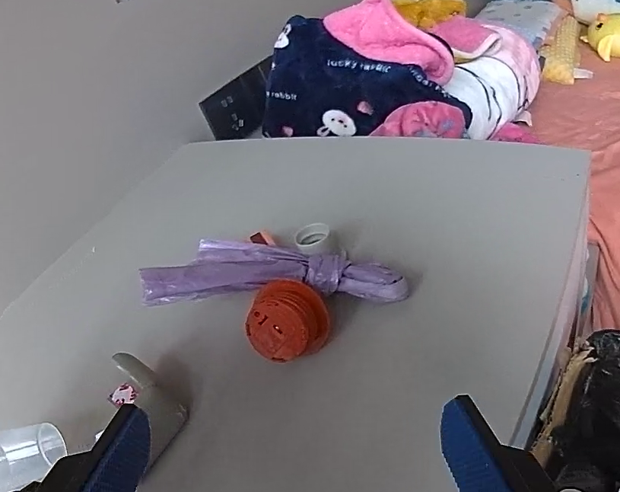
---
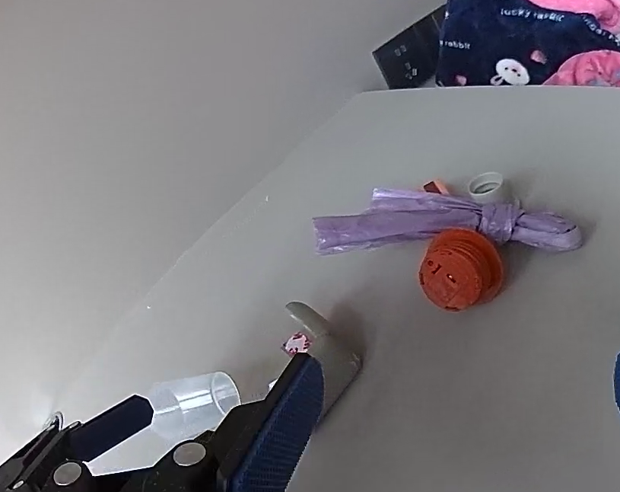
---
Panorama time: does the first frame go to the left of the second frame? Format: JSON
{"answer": "no"}
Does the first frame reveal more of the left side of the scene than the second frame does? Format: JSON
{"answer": "no"}
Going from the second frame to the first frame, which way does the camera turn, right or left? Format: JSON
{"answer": "right"}
